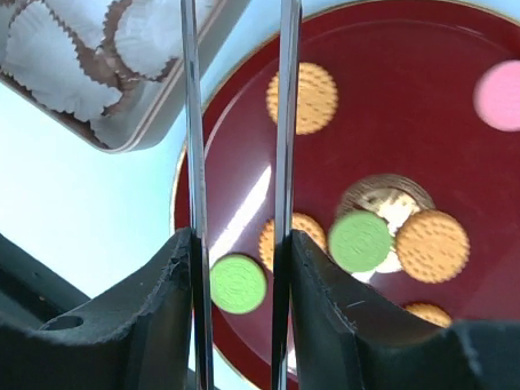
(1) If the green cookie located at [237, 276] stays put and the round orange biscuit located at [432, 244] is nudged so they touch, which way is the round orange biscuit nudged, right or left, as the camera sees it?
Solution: Left.
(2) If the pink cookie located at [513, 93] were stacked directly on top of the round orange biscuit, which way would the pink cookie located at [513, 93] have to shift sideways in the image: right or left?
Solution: Left.
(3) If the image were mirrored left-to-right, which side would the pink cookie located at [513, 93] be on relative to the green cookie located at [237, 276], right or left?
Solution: Left.
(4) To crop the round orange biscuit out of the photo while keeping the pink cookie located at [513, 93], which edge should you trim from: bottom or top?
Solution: Bottom.
